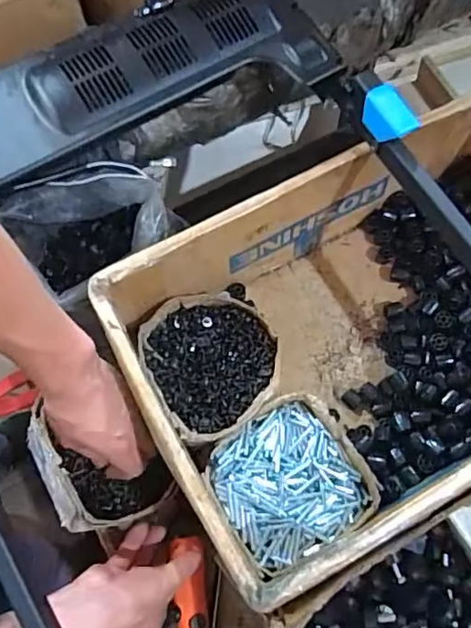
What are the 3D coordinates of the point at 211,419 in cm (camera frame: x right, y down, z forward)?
(-2.3, 11.8, 59.0)

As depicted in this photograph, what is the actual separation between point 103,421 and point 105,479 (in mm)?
132

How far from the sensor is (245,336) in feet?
2.07

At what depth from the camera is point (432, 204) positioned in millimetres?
514

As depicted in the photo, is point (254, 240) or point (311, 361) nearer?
point (254, 240)

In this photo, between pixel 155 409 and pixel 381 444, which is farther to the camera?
pixel 381 444

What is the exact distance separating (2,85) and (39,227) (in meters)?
0.18

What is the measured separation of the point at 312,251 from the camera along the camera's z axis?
0.73 m

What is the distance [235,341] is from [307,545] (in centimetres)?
23.5

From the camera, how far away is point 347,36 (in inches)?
25.07

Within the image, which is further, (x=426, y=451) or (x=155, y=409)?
(x=426, y=451)

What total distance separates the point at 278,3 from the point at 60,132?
25.8cm

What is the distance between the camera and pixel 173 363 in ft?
2.04

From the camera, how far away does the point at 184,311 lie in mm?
642

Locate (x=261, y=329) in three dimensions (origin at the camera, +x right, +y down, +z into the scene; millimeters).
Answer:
(34, 22, 632)

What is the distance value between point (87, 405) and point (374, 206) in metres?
0.43

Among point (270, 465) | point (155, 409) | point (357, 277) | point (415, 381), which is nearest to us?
point (155, 409)

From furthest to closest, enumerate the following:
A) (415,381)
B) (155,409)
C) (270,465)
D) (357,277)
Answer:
(357,277)
(415,381)
(270,465)
(155,409)

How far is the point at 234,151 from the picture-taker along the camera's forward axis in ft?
3.35

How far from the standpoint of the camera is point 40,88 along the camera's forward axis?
544 mm

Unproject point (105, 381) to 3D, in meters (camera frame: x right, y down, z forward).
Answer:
(-0.119, 0.066, 0.521)

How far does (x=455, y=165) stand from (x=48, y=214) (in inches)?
19.92

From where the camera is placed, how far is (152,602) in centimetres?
51.3
